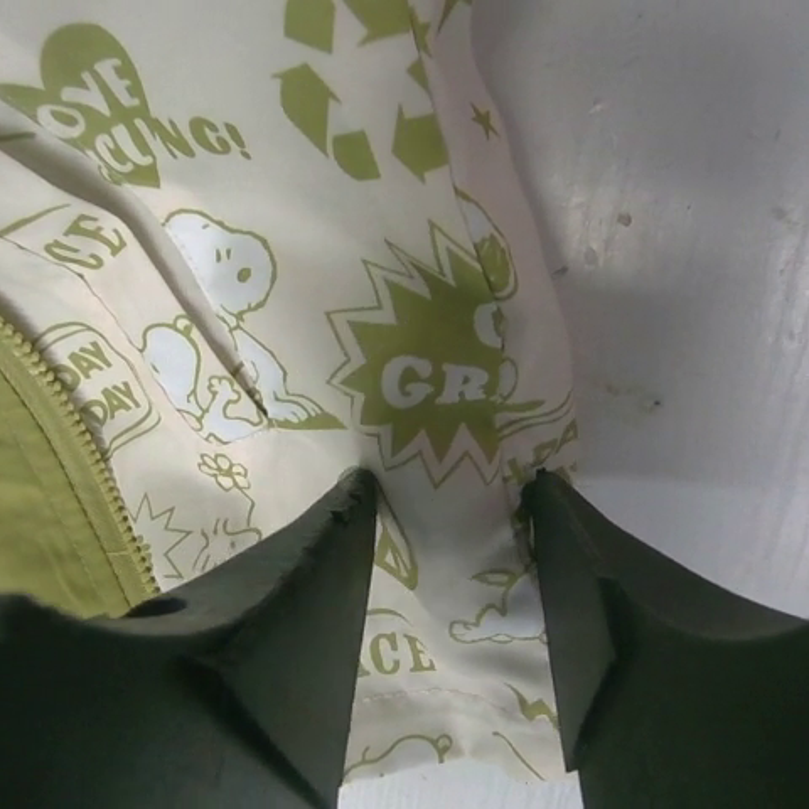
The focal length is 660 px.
Suppose another picture is butted against this photo's right edge. Is the olive zipper teeth near (32, 363) nearer that shared border than the opposite edge?
a. no b. yes
a. no
Scanning sideways across the image, starting from which edge, right or left, would the cream fabric near (246, 214) turn up sooner?
a. right b. left
b. left
Would cropping away the right half of the photo leave the olive zipper teeth near (32, 363) in it?
a. no b. yes
b. yes
In top-left-origin pixel coordinates, is the y of the olive zipper teeth near (32, 363) minus the y of the green zipper near (115, 572) negative or positive?
a. positive b. negative
b. negative
